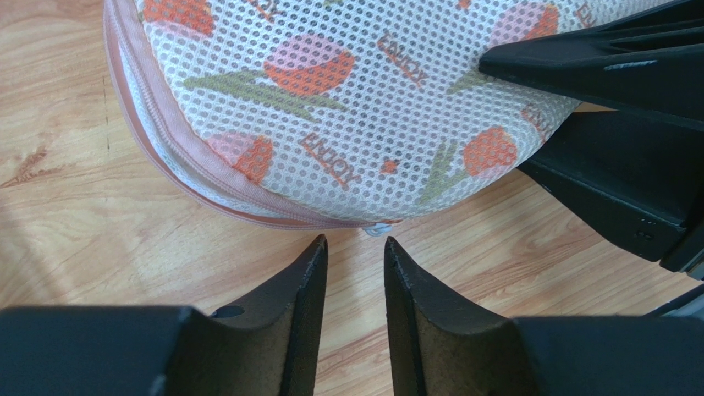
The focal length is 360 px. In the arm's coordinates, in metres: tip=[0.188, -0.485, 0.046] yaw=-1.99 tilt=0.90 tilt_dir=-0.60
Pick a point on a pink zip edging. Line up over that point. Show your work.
Pink zip edging: at (192, 155)
Spot straight below the gripper: (341, 239)
Gap right in the picture ~ -0.059 m
Gap up in the picture ~ 0.033 m
Picture right, in the arm's axes = (cos(yaw), sin(yaw)) = (cos(-1.99), sin(-1.99)) = (-0.407, -0.913)
Picture up, in the arm's axes = (-sin(yaw), cos(yaw)) = (0.913, -0.407)
Move = gap right * picture right + gap up * picture up = -0.059 * (-0.407, -0.913) + 0.033 * (0.913, -0.407) = (0.054, 0.040) m
New position = tip + move = (0.188, -0.485) + (0.054, 0.040) = (0.242, -0.445) m
Length of the move = sqrt(0.054**2 + 0.040**2) = 0.067 m
Lined up before the move (within 0.02 m)? 0.067 >= 0.02, so no
